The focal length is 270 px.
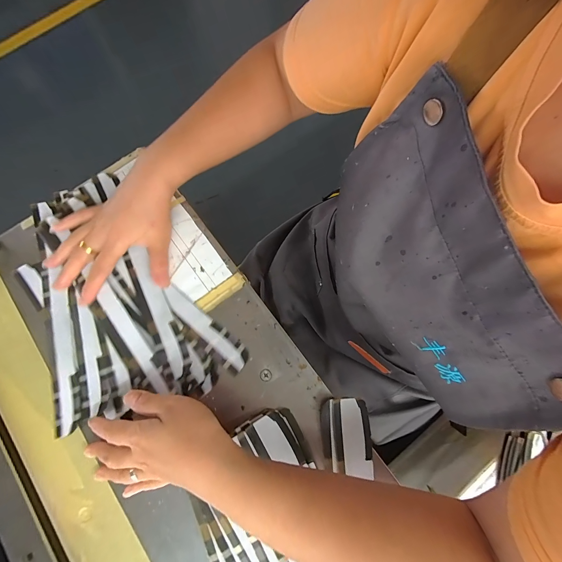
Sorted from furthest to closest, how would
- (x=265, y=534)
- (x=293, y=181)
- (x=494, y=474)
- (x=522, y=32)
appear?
(x=293, y=181), (x=494, y=474), (x=265, y=534), (x=522, y=32)

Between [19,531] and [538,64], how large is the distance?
50.7cm

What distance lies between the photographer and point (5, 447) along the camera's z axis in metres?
0.271

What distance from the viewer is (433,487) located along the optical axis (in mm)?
393

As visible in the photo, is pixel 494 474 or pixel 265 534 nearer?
pixel 265 534

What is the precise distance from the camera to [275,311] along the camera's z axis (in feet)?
1.565

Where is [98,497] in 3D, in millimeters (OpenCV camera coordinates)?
(-174, 206, 261)

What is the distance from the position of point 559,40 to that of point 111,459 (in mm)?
402

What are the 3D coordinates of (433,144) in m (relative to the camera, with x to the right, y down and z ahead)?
(0.098, -0.088, 0.177)

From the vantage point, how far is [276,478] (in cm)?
20.0

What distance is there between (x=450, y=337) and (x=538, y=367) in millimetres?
47

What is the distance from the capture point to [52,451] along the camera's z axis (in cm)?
27.2

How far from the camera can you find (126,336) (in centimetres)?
28.7

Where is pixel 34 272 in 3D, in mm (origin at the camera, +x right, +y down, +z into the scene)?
(-282, -10, 314)

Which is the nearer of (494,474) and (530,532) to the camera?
(530,532)

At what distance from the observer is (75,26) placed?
4.954 feet

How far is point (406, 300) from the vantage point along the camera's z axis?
21.3cm

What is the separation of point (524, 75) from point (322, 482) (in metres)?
0.285

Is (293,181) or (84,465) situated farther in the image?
(293,181)

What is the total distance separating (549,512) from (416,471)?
0.355m

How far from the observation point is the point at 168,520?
25.8 centimetres

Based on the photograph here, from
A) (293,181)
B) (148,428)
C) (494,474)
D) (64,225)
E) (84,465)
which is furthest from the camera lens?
(293,181)

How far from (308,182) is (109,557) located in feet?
2.470
